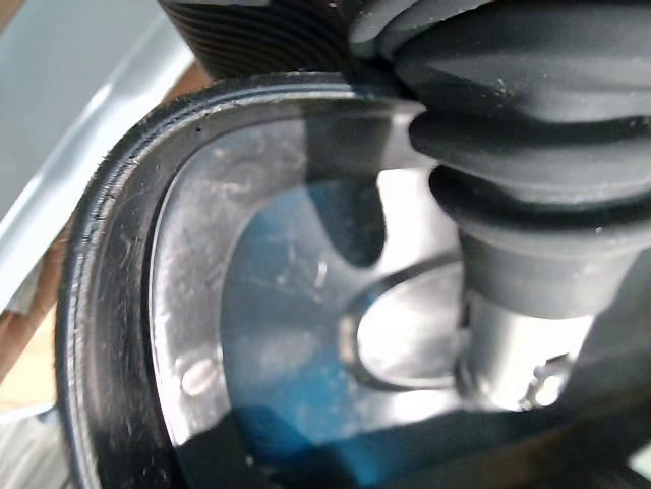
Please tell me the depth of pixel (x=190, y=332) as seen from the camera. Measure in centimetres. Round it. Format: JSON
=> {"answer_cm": 10}
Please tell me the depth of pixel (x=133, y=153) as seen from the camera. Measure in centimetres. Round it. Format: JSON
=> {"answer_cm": 6}
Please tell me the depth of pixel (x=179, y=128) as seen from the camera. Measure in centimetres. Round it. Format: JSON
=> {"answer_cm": 7}
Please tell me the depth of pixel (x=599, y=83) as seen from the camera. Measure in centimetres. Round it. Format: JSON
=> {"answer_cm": 5}
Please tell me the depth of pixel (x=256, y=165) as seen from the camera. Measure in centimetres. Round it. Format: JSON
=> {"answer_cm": 10}
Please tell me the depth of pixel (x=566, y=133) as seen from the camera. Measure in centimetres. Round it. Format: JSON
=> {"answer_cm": 5}
